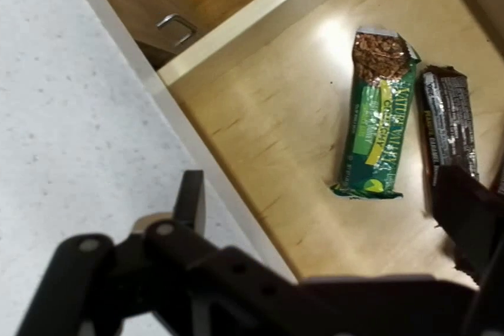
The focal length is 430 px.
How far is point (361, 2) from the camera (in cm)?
34.8
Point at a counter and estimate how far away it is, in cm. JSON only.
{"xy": [25, 105], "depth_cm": 23.2}
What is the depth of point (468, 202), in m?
0.135
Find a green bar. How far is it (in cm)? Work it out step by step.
Position in the image: (375, 116)
Endpoints: (364, 197), (391, 32)
Apparent size = √((391 - 364)² + (197 - 32)²) = 167 px
Actual size ≈ 13.1 cm
Depth = focal length × actual size / apparent size = 430 × 13.1 / 167 = 33.7 cm
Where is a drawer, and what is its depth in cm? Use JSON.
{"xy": [289, 0], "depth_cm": 27.3}
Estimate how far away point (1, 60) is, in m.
0.233
